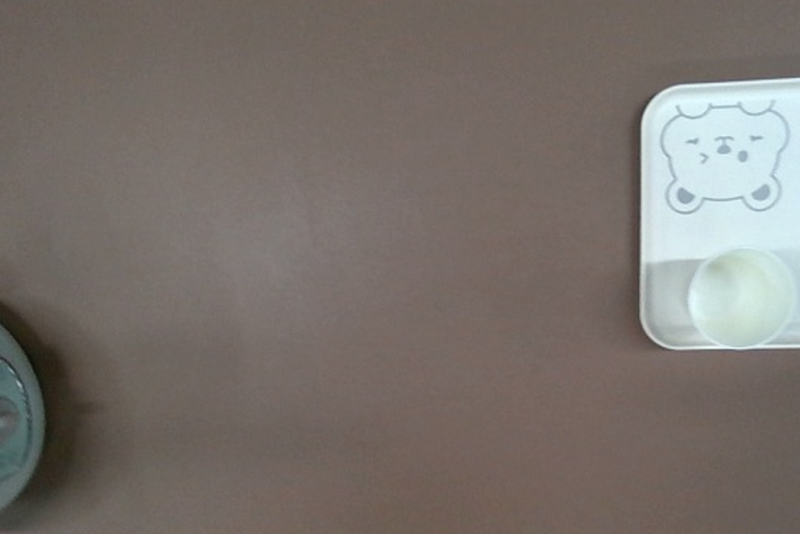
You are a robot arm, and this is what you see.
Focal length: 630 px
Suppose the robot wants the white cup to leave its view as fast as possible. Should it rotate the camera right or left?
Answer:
Left.
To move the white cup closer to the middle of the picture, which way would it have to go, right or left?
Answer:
Left.
